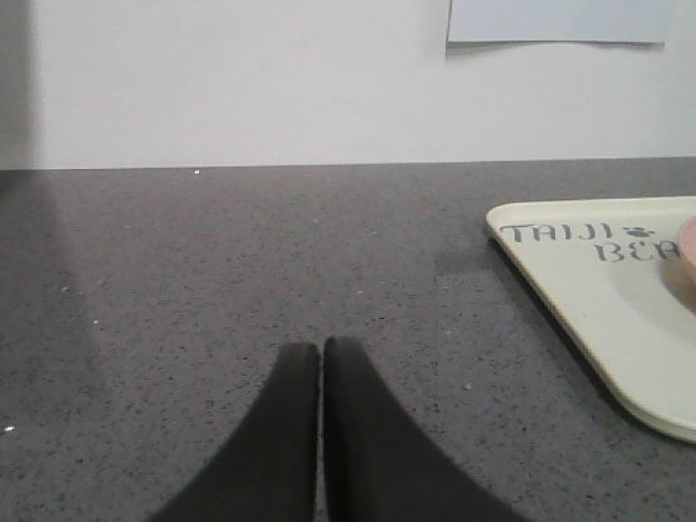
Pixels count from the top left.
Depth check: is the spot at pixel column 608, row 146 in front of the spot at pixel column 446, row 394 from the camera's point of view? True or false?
False
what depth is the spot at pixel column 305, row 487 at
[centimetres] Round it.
7 cm
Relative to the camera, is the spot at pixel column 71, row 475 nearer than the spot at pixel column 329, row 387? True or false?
False
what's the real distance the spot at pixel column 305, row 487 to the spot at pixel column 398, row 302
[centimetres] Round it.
33 cm
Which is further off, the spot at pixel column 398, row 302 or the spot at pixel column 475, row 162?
The spot at pixel column 475, row 162
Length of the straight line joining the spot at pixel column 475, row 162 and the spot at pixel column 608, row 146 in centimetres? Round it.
14 cm
